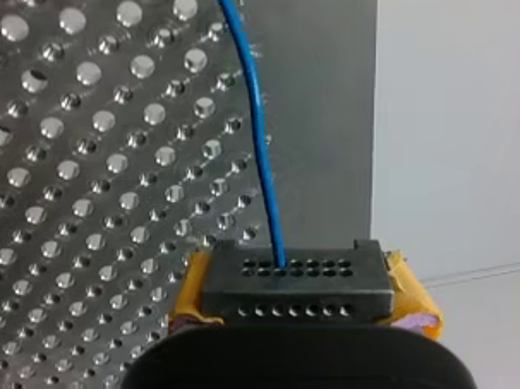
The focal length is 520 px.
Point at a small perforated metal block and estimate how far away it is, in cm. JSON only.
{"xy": [332, 287], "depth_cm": 11.1}
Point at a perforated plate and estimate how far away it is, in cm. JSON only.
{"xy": [88, 177], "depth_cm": 22.1}
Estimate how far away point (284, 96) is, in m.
0.21
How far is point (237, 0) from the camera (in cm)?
19.0
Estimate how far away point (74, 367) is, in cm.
28.5
